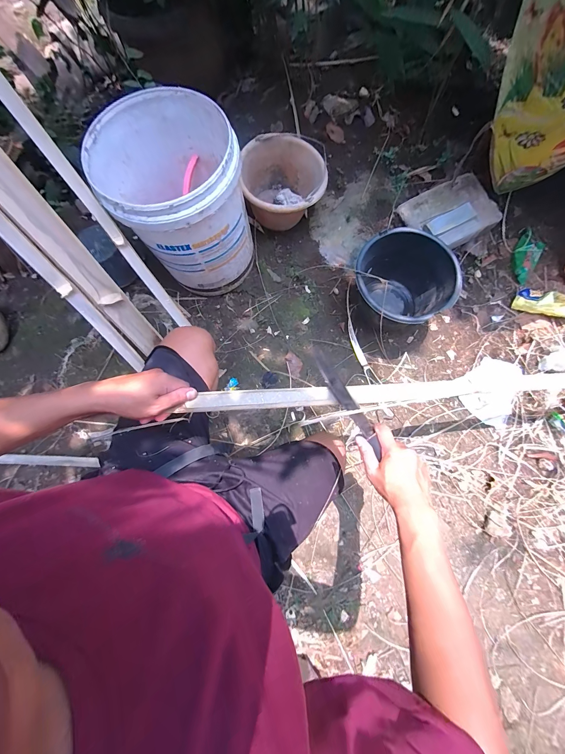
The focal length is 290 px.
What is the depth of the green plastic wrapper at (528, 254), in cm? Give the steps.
Edge pixels: (538, 239), (515, 280)
Real size ≈ 15.7 cm
Apparent size = sqrt((538 - 515)^2 + (280 - 239)^2) = 47 px
Depth = focal length * real size / apparent size = 290 * 15.7 / 47 = 96.9 cm
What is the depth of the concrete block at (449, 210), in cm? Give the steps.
Edge pixels: (405, 226), (482, 186)
Real size ≈ 28.6 cm
Apparent size = sqrt((482 - 405)^2 + (226 - 186)^2) = 87 px
Depth = focal length * real size / apparent size = 290 * 28.6 / 87 = 95.3 cm
